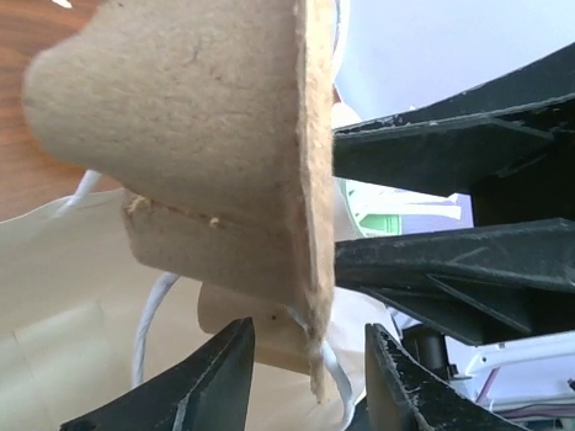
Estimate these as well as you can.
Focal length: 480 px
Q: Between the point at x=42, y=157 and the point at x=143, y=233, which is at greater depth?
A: The point at x=42, y=157 is further.
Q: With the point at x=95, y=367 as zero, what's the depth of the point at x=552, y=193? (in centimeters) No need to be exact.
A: Looks like -24 cm.
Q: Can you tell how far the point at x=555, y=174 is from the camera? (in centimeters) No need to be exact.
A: About 15 cm from the camera.
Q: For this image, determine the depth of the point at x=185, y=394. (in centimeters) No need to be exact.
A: Looks like 9 cm.
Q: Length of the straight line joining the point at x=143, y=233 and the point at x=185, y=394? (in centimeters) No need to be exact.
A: It comes to 4 cm.
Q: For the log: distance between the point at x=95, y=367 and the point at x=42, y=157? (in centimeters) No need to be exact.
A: About 18 cm apart.
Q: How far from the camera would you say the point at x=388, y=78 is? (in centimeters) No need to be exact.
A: Approximately 87 cm.
